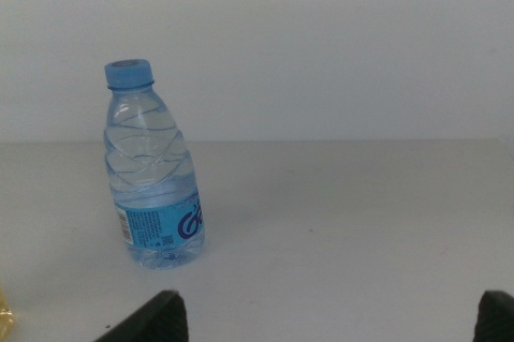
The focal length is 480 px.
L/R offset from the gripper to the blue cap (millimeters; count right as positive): -130
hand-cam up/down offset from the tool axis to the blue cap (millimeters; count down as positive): -31
